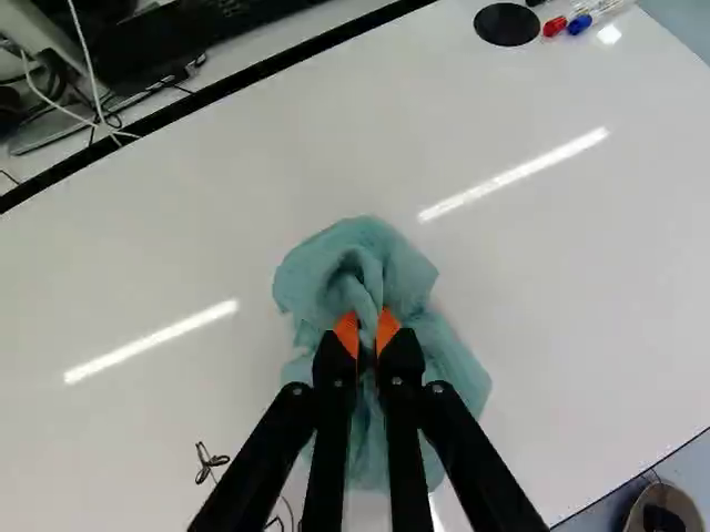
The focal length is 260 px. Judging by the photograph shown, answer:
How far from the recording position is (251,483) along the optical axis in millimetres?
87

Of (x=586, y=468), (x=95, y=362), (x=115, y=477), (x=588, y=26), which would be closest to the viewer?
(x=586, y=468)

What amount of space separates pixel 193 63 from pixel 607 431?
664 mm

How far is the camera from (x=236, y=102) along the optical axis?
370 millimetres

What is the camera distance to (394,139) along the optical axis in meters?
0.33

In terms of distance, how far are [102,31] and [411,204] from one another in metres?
0.58

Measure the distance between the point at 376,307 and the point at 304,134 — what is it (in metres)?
0.28

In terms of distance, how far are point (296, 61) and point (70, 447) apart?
1.820 ft

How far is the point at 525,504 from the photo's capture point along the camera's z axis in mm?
79

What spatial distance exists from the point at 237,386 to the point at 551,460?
29.6 cm

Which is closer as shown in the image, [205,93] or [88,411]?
[88,411]

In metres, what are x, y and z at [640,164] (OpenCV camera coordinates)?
(0.311, -0.124, 0.288)

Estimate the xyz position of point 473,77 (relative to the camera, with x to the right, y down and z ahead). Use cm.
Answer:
(14.3, -26.0, 34.3)

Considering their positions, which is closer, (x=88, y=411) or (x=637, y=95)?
(x=88, y=411)

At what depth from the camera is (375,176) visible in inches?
12.49

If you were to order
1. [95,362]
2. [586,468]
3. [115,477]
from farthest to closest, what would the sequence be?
[95,362], [115,477], [586,468]

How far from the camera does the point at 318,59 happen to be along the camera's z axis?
1.240 ft

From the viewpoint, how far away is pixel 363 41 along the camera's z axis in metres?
0.38

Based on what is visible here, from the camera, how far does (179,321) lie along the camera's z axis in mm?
291

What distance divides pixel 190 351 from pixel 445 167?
1.151 ft

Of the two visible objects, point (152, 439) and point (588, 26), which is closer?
point (152, 439)

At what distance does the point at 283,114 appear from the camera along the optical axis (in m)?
0.36

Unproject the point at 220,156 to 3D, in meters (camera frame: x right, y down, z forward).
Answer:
(-0.190, -0.156, 0.347)
